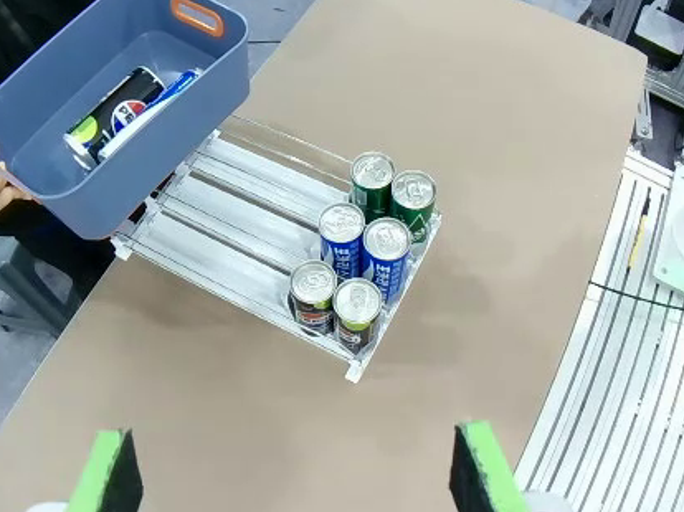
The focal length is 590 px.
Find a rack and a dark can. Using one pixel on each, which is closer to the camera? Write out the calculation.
Rack: at (230, 223), depth ≈ 81.7 cm
Dark can: at (357, 298), depth ≈ 62.3 cm
Compare the depths: 62.3 < 81.7
Closer: dark can
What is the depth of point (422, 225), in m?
0.70
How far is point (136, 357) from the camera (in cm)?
74.4
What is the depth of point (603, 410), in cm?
78.3
